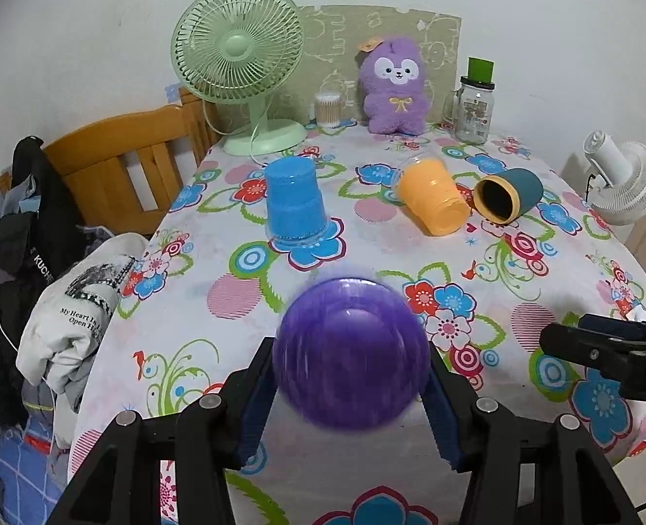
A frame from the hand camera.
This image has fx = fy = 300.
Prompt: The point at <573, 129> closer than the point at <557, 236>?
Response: No.

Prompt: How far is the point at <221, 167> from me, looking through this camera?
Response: 50.3 cm.

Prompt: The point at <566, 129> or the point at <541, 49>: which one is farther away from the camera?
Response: The point at <566, 129>.

